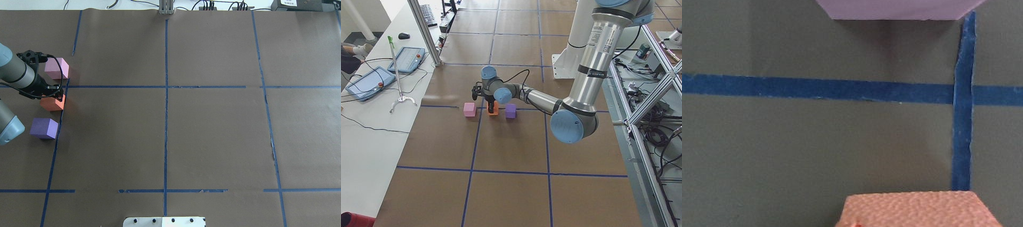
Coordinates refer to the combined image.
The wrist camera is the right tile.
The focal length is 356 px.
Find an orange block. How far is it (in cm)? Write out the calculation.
Pixel: (924, 223)
Edge pixels: (838, 222), (998, 222)
Span in the image = 998 - 838 = 160 px
Real span: about 5.9 cm
Depth = focal length * real span / span in the image = 356 * 5.9 / 160 = 13.1 cm
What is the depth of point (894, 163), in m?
0.176
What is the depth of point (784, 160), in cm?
17.4
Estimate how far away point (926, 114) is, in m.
0.177
